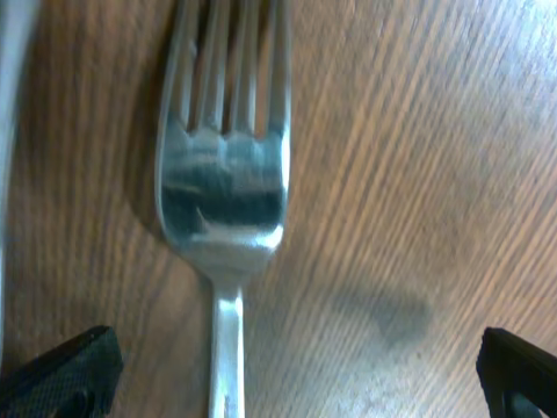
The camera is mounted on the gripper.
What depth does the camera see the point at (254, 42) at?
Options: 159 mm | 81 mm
81 mm
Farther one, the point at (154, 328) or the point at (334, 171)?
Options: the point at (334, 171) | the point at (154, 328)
the point at (154, 328)
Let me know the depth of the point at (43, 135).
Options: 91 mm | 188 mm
91 mm
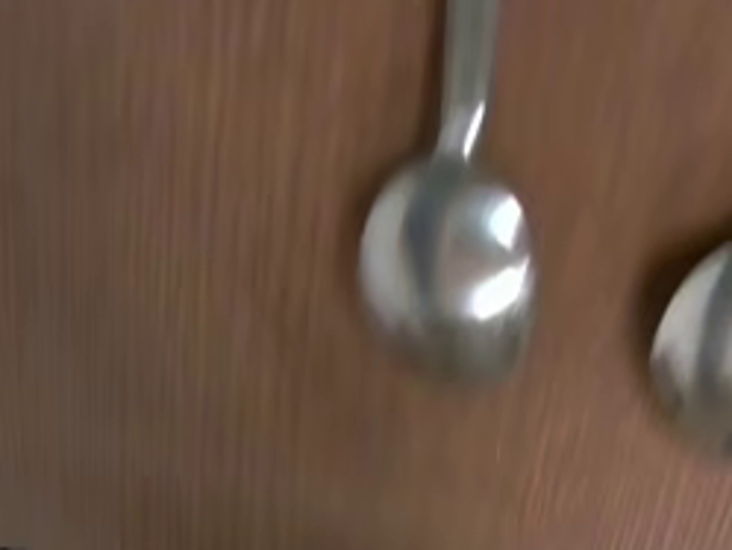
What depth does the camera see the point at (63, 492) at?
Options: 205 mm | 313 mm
313 mm
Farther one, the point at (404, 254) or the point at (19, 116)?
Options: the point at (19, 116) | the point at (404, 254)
the point at (19, 116)
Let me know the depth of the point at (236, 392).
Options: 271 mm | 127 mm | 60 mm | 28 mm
271 mm
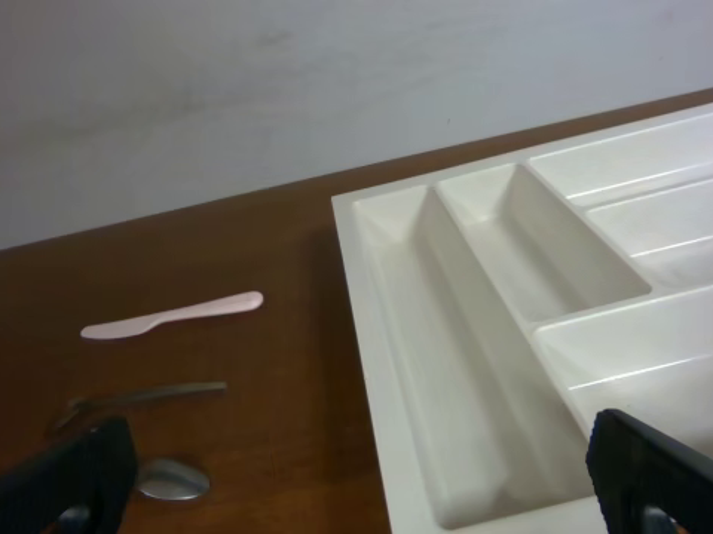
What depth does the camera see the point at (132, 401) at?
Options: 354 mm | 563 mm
354 mm
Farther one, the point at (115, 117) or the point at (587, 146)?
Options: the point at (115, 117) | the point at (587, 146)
the point at (115, 117)
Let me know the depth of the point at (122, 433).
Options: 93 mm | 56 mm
93 mm
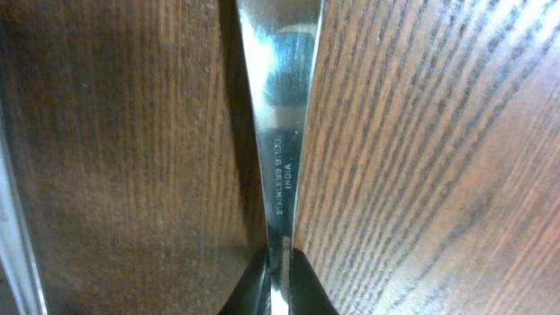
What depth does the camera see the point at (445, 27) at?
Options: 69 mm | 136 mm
69 mm
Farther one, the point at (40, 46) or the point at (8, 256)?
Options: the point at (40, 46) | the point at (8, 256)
the point at (8, 256)
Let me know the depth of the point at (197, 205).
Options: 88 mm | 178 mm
88 mm
